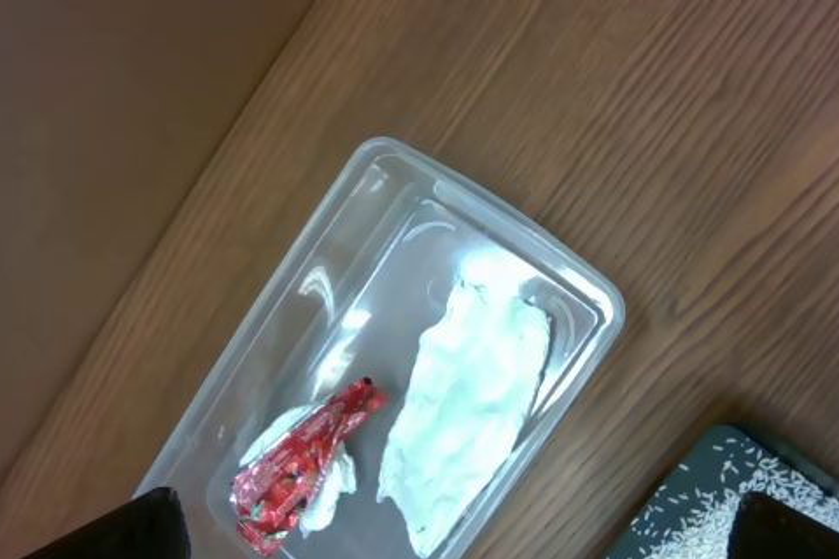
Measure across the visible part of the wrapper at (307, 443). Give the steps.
Physical size ≈ 12.5 cm
Endpoints: (241, 536), (348, 386)
Size in pixels = √((348 - 241)² + (536 - 386)²) = 184 px
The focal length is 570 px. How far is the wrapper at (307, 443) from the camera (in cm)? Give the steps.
Distance from the camera = focal length · physical size / size in pixels = 570 · 12.5 / 184 = 38.7 cm
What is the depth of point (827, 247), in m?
0.36
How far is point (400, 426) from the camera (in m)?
0.42
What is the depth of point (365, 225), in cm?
40.9
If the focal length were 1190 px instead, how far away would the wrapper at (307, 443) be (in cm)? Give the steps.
Distance from the camera = focal length · physical size / size in pixels = 1190 · 12.5 / 184 = 80.8 cm
